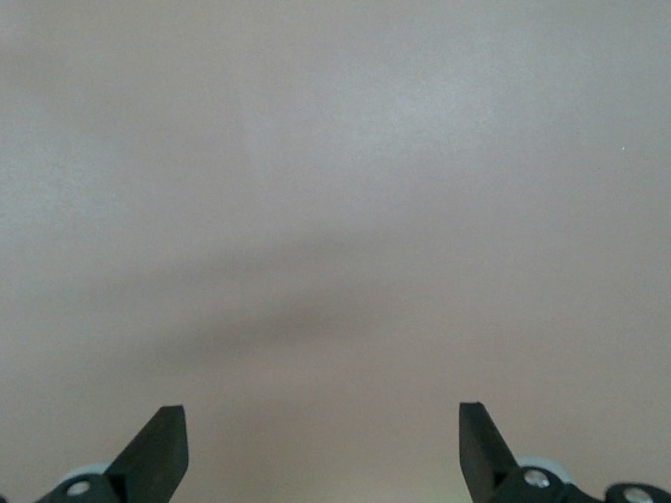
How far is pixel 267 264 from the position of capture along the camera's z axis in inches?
25.71

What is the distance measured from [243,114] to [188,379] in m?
0.39

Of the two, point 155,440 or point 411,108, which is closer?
point 155,440

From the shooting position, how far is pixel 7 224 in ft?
2.15

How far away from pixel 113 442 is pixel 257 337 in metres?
0.28

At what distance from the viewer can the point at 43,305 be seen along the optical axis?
67.5 cm

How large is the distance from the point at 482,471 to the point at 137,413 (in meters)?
0.69

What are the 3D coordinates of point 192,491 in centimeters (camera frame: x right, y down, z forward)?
(-22.0, 37.0, 72.7)

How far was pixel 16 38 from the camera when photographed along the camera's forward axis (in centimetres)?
60.7

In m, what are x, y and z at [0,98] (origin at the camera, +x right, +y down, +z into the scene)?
(-0.443, -0.203, 0.622)

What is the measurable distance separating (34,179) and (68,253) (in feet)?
0.36

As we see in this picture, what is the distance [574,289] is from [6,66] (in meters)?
0.82

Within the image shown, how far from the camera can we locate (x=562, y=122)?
0.60 metres

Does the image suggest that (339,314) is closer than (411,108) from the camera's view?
No

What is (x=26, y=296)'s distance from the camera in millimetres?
673

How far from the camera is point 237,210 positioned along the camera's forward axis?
64.0cm

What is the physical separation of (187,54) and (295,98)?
150 millimetres

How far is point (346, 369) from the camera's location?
26.68 inches

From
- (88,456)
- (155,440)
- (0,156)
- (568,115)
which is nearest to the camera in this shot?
(155,440)

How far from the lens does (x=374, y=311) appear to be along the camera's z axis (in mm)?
660

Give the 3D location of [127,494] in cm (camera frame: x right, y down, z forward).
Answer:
(-5.3, 6.2, 12.1)

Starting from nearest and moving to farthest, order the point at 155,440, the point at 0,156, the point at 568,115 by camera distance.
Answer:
the point at 155,440
the point at 568,115
the point at 0,156
